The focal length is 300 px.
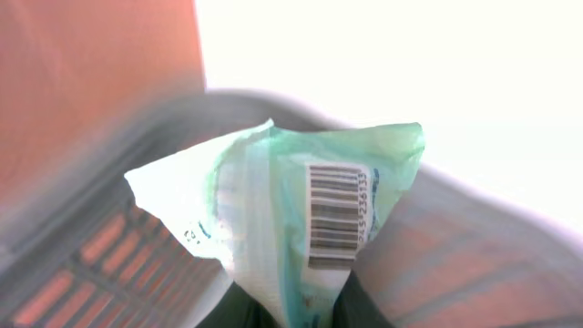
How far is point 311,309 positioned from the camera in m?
0.071

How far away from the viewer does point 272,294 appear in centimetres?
7.1

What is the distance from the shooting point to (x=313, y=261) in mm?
76

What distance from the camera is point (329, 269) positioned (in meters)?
0.075
